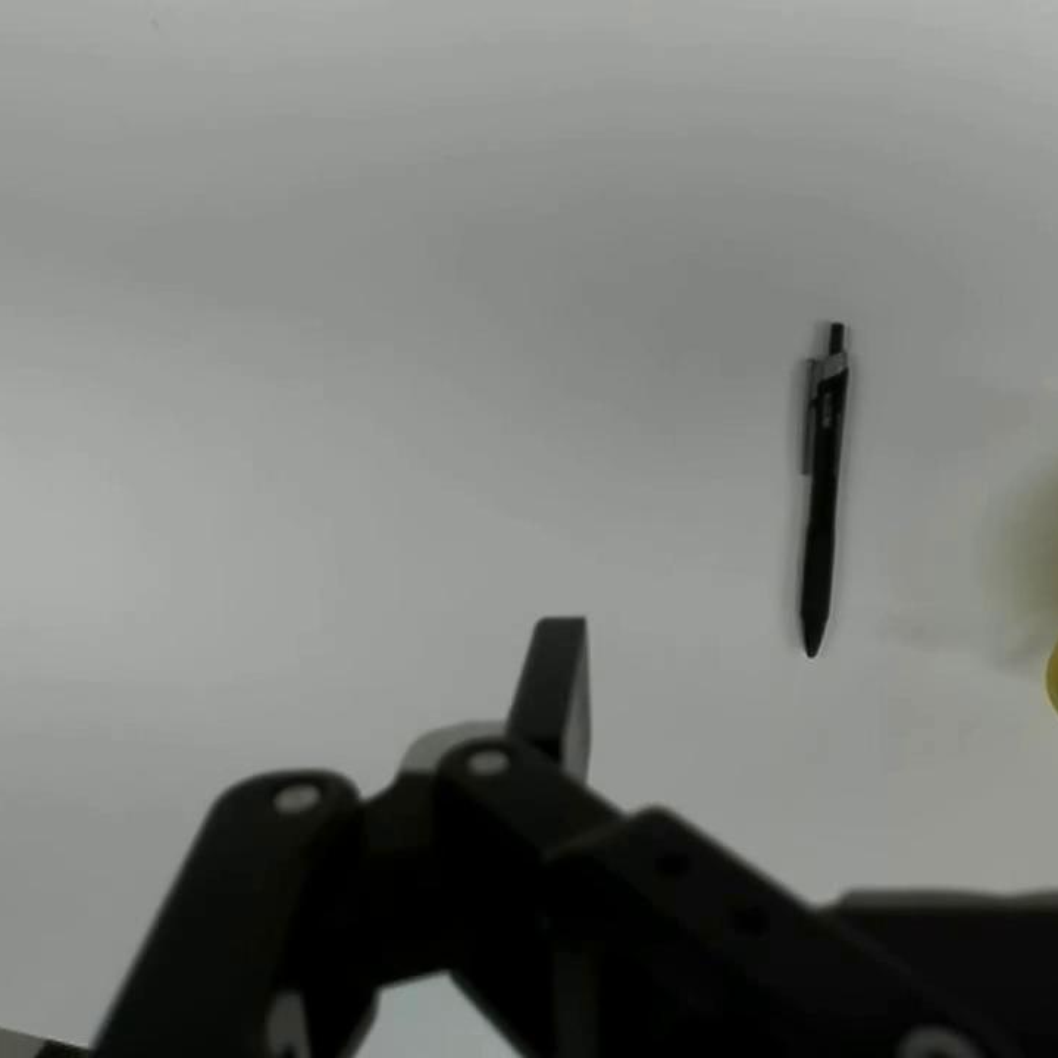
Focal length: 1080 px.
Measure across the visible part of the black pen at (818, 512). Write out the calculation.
Real size ≈ 13.9 cm
Endpoints: (809, 656), (831, 324)
Apparent size = √((831 - 809)² + (656 - 324)²) = 333 px
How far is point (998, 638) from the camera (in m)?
0.449
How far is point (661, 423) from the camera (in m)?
0.423
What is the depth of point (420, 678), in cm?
48.5
